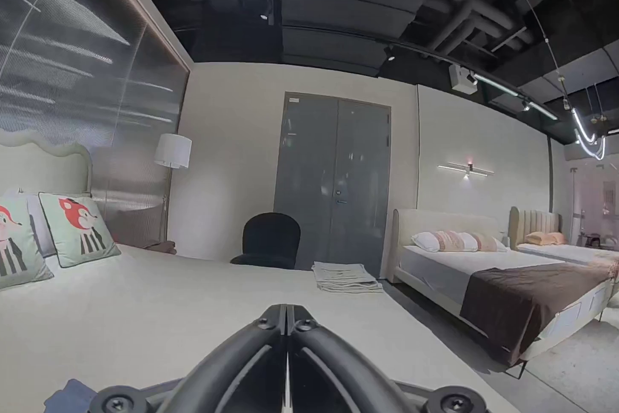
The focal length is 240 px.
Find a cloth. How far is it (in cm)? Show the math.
Location: (334, 277)
Endpoints: (315, 276), (375, 279)
Apparent span = √((375 - 315)² + (279 - 276)²) = 60 px
Actual span ≈ 29.0 cm
Depth = focal length · actual span / apparent span = 240 · 29.0 / 60 = 116.0 cm
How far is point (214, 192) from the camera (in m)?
2.823
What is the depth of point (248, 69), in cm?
288.3
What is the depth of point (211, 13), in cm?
284.5
